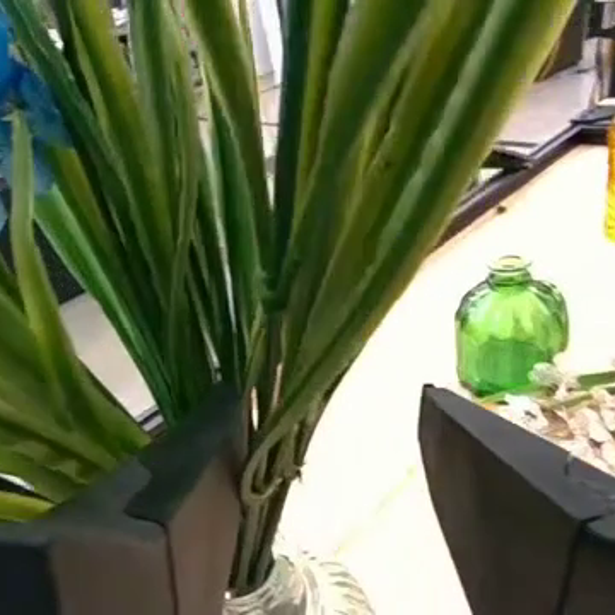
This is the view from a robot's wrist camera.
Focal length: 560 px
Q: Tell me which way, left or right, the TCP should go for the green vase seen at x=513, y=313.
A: Right
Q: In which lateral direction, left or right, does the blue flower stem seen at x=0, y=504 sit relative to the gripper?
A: Left
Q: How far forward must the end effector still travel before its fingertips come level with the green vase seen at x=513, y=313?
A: 196 millimetres
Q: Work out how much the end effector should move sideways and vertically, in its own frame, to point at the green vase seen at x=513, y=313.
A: Right by 118 millimetres, down by 51 millimetres
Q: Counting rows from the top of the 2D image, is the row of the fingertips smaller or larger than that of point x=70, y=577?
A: Smaller
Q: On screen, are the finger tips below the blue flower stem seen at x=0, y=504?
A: No
